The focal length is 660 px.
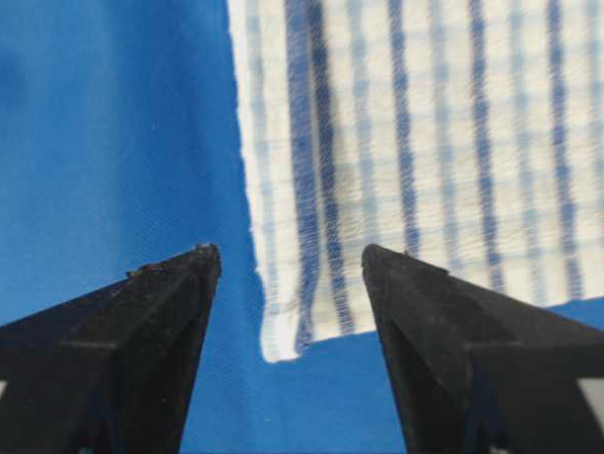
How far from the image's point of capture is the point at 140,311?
0.102 meters

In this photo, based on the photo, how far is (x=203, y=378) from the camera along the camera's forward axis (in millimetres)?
228

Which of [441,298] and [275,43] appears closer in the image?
[441,298]

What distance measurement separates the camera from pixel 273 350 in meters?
0.227

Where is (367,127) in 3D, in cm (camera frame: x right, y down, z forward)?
(2.2, -3.4, 22.5)

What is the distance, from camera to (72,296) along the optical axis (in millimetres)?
224

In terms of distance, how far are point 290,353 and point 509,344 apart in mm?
142

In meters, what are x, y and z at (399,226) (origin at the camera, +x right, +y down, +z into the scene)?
(0.034, 0.000, 0.228)

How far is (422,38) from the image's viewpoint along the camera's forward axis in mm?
224

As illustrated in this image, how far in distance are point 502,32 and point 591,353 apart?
163 millimetres

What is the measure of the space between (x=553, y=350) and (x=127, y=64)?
17.6 cm

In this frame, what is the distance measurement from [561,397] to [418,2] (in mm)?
173

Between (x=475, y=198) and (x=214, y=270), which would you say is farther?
(x=475, y=198)

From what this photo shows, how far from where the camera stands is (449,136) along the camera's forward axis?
0.743 ft

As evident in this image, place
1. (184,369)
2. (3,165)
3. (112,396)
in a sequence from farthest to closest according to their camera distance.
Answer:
(3,165)
(184,369)
(112,396)

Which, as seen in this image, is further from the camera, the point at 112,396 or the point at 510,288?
the point at 510,288

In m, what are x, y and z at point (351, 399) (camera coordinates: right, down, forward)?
(0.017, 0.060, 0.230)

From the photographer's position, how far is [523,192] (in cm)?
22.9

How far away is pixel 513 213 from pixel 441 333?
0.451 ft

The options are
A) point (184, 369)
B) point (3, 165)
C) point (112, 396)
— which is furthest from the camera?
point (3, 165)

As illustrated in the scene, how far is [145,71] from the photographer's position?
22.1 cm

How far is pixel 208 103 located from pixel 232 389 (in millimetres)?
99

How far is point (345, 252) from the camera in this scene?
228mm
